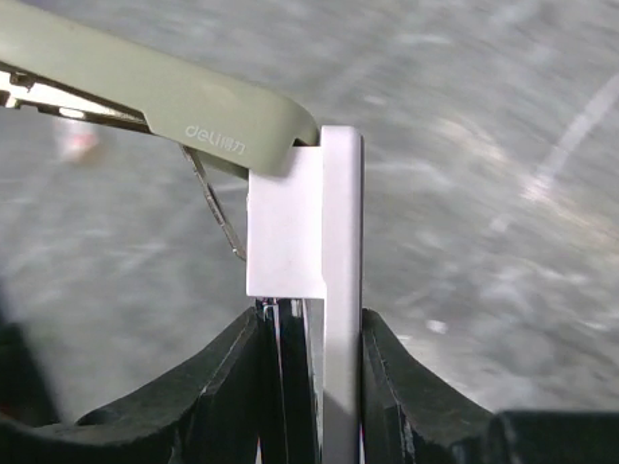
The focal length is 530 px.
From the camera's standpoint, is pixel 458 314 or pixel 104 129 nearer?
pixel 458 314

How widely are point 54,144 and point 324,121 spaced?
29.6 cm

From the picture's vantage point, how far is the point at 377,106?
0.959ft

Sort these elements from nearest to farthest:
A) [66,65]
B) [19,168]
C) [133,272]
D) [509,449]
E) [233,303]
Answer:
[509,449] < [66,65] < [233,303] < [133,272] < [19,168]

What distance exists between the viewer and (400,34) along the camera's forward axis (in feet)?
0.960

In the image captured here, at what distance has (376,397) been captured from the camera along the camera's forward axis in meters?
0.083

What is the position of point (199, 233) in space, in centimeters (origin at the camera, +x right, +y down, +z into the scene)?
(-7.3, 0.1, 35.5)

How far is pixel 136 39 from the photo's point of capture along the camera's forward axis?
1.446 ft

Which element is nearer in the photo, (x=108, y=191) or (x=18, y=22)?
(x=18, y=22)

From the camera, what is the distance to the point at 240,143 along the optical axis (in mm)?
125

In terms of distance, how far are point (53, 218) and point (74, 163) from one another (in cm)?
5.2

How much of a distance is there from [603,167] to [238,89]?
0.169 meters

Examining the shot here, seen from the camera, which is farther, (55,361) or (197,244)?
(55,361)

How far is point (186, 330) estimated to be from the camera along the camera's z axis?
34.5cm

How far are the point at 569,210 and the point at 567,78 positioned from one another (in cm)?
6.1

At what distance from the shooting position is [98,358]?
394 millimetres

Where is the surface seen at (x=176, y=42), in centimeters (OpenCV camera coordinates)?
(-10.0, -14.3, 40.9)

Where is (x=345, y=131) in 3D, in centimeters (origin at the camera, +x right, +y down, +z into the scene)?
(0.8, -2.4, 12.6)

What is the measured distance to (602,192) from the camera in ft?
0.715

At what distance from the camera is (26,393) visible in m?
0.430

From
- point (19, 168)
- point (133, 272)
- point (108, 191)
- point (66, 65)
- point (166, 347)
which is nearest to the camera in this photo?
point (66, 65)

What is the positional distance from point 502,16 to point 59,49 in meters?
0.210

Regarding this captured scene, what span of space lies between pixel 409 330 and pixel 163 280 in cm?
18.7
